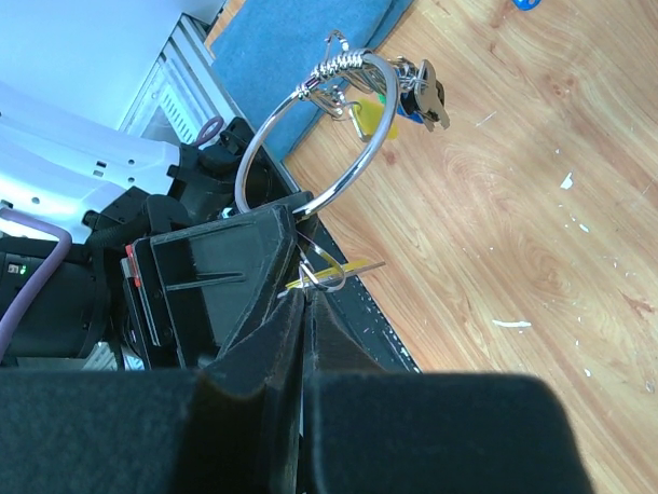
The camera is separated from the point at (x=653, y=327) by 33.7 centimeters.
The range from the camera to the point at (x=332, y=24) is 45.7 centimeters.
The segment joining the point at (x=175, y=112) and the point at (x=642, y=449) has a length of 70.5 centimeters.
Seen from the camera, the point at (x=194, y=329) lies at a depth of 19.3 centimeters.
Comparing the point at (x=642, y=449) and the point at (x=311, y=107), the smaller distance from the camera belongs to the point at (x=642, y=449).
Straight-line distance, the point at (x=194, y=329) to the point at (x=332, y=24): 39.2 centimeters.
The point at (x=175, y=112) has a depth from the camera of 66.1 centimeters.
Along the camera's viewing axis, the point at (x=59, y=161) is 37.3 centimeters out.
